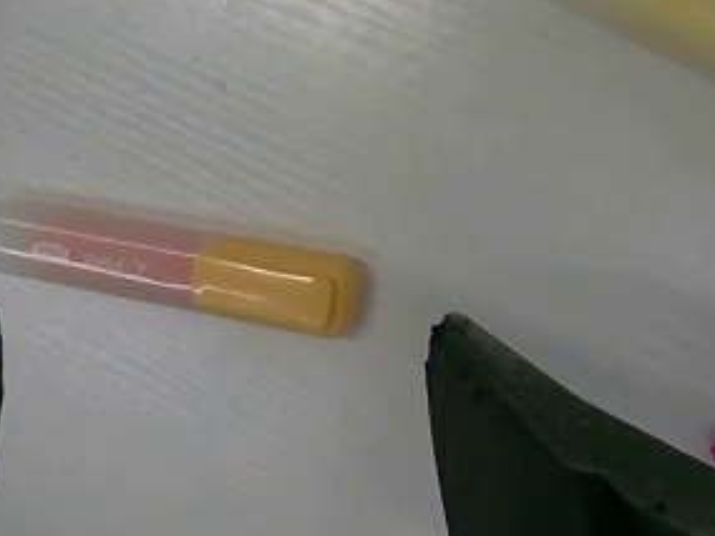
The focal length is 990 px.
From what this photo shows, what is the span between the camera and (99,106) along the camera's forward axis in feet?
0.96

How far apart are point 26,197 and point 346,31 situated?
0.11m

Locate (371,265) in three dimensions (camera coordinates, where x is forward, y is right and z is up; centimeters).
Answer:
(28.4, 0.3, 0.1)

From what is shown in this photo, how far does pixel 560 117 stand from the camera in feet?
0.88

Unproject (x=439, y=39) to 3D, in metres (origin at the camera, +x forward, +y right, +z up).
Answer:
(0.269, 0.022, 0.062)

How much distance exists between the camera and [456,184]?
0.28 metres

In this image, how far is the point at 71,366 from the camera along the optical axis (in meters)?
0.31

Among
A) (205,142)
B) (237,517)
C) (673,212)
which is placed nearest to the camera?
(673,212)

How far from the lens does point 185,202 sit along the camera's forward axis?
292mm

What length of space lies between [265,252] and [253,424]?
0.181 ft

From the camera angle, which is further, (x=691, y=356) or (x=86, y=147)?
(x=86, y=147)

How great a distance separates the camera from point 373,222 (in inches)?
11.10

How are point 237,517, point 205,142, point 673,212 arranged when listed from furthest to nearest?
point 237,517
point 205,142
point 673,212

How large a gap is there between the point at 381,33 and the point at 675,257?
9.8cm

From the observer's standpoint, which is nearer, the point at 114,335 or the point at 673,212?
the point at 673,212

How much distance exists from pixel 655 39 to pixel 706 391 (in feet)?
0.31

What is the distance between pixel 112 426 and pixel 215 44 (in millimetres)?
124

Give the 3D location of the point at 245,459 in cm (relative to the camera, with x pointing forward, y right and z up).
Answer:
(30.3, -3.5, -5.8)

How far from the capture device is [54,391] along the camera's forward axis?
0.31m

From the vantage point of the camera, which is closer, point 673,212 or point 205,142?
point 673,212

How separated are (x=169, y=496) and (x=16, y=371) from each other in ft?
0.21

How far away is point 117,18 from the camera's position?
285 millimetres

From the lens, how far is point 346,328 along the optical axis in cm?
28.1
